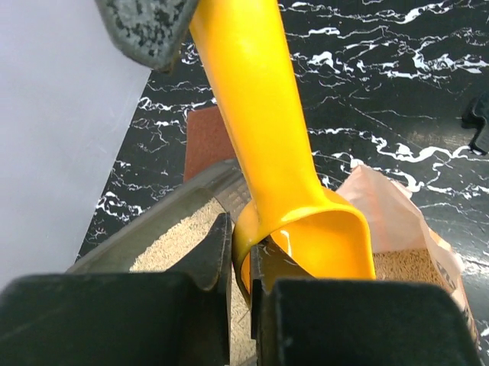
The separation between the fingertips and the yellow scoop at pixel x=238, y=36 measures 0.09 m.
